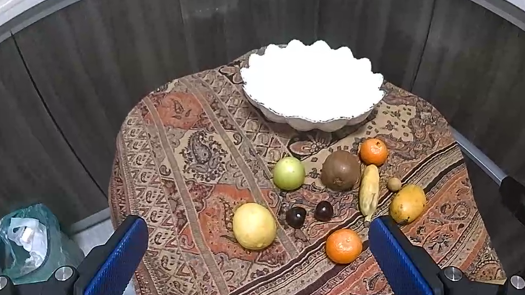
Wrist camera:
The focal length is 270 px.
1. On the horizontal interval spanning the centers of the yellow lemon and the banana, which end, right or left, is the banana at?
right
2. In a horizontally flipped copy of this photo, is the yellow lemon to the left or right of the mango?
right
3. If the image were flipped horizontally, which would be further left, the green apple or the mango?
the mango
4. If the banana were pushed toward the right edge of the photo, would it get horizontally farther from the green apple?
yes
5. Which is nearer to bumping into the bottom border of the picture: the yellow lemon or the brown round fruit at x=340, y=170?
the yellow lemon
